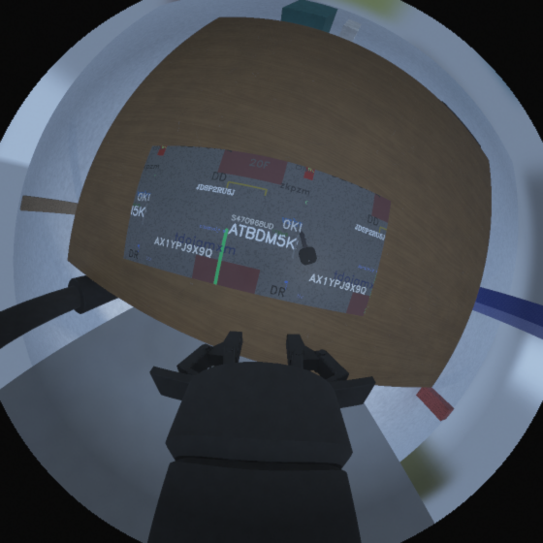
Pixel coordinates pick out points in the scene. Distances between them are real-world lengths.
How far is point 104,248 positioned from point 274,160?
0.381m

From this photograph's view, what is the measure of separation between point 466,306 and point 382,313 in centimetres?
38.1

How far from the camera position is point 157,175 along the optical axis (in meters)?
0.266

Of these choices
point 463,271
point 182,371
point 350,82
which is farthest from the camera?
point 463,271

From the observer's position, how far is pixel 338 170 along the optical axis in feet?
0.916

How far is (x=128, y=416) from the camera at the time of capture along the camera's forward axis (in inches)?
10.27

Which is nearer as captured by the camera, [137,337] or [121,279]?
[121,279]

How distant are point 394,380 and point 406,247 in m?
0.338

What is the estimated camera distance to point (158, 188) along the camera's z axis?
27.0 centimetres

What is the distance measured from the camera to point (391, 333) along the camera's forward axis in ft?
1.081

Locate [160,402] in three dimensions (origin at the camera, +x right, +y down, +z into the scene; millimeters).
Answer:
(-305, 361, 360)

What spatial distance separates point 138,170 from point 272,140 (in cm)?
26.4

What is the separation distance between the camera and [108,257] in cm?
28.2

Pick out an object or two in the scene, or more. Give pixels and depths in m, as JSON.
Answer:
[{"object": "key", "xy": [306, 252], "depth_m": 0.294}]

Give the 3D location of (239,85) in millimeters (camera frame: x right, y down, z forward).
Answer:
(-66, -379, 243)

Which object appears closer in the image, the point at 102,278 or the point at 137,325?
the point at 102,278

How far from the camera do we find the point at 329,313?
31.5cm

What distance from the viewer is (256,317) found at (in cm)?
31.0
